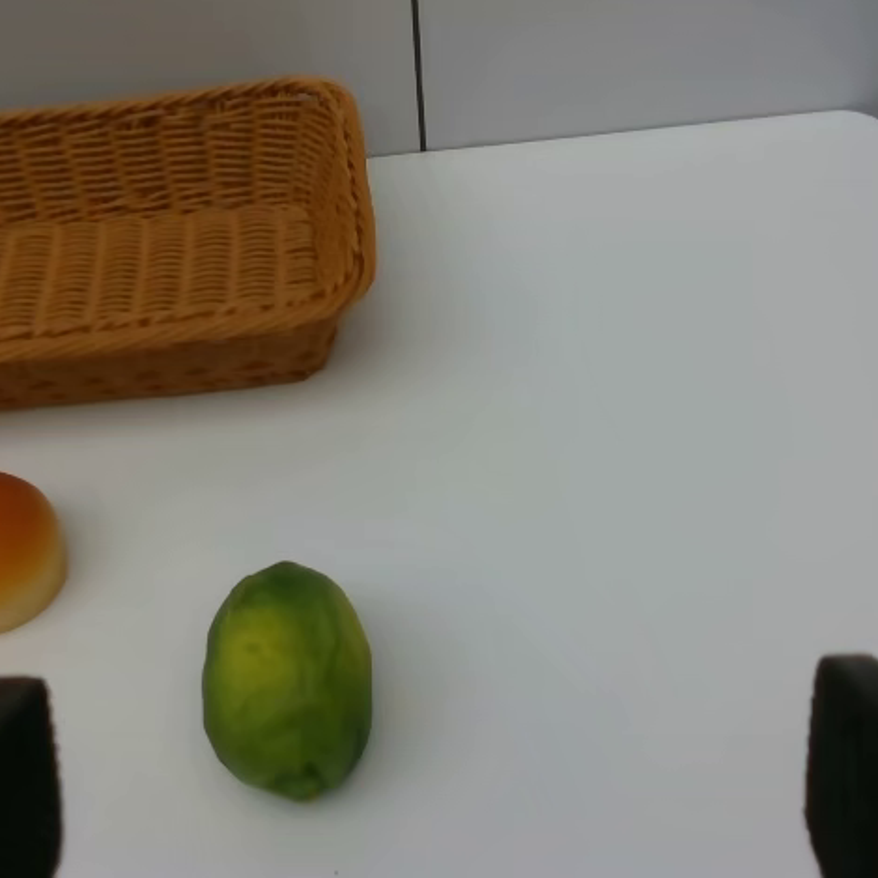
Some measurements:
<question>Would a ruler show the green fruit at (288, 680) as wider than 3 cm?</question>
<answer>yep</answer>
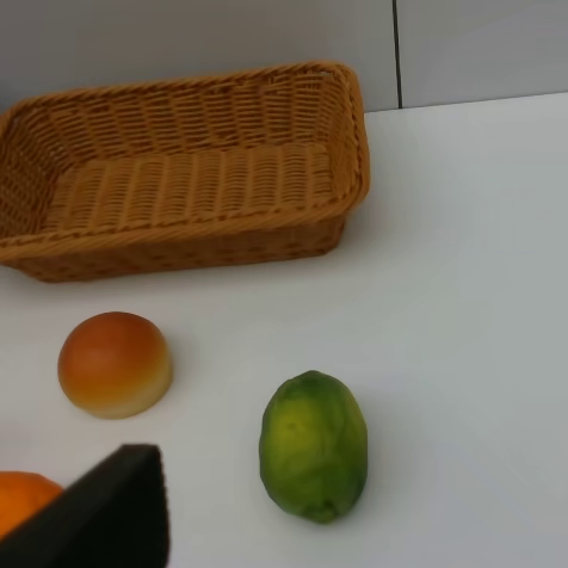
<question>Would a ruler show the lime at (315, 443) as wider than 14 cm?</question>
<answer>nope</answer>
